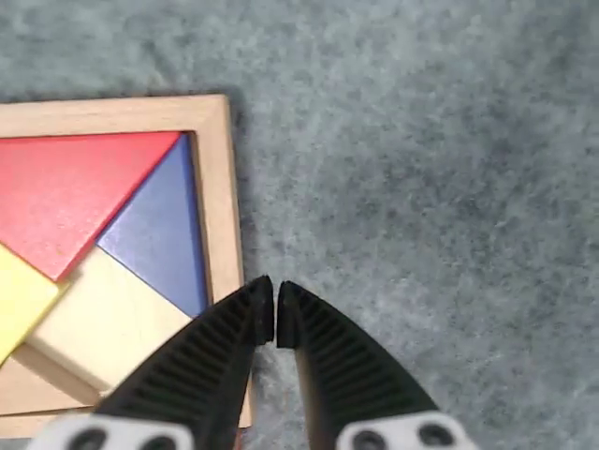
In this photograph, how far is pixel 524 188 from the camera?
0.150 meters

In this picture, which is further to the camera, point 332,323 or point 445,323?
point 445,323

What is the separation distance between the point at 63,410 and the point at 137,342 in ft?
0.124

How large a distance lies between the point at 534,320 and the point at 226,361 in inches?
4.99

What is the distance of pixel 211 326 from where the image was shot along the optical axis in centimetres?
10.3

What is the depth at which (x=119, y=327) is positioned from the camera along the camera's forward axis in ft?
0.517

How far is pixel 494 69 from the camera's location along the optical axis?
14.0cm

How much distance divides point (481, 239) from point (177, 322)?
0.117 meters

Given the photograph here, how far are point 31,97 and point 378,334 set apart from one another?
0.147 metres

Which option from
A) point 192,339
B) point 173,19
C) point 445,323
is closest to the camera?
point 192,339

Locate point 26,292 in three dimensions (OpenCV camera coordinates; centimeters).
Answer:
(-9.9, 2.4, 14.8)

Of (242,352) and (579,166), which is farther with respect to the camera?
(579,166)

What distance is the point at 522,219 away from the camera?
0.153 metres

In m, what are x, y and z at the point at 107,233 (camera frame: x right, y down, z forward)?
(-0.069, 0.003, 0.144)

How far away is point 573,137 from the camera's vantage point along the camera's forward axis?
0.146 metres

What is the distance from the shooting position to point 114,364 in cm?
16.1

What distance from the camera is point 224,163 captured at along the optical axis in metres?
0.137

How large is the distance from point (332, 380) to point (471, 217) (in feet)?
0.295

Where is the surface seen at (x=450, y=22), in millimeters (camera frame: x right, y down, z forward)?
(45, -65, 136)

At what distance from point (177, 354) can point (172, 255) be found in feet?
0.195

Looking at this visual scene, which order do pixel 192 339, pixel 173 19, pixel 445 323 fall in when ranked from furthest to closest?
pixel 445 323 → pixel 173 19 → pixel 192 339

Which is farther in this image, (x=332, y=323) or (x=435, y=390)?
(x=435, y=390)

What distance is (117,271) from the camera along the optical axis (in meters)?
0.151
